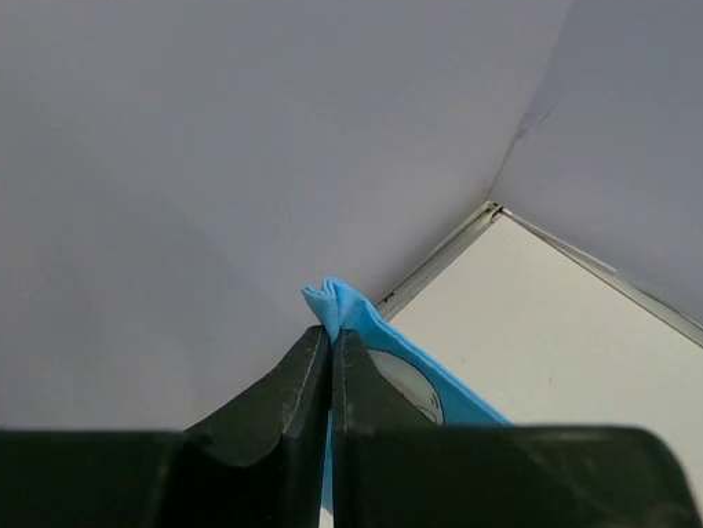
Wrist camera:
What's the distance from my viewpoint to the spot at (539,28), in m? Number only.
=> 0.568
depth from camera for the spot at (93,423)
[m] Number only.
=> 0.392
How far away does the spot at (284,244) sit from the point where this was shot, in m? Number only.
=> 0.445
Find which of the spot at (399,403) and the spot at (207,115) lies farther from the camera.
=> spot at (207,115)
What depth does the camera see the spot at (702,455) at, in m? Number only.
=> 0.598
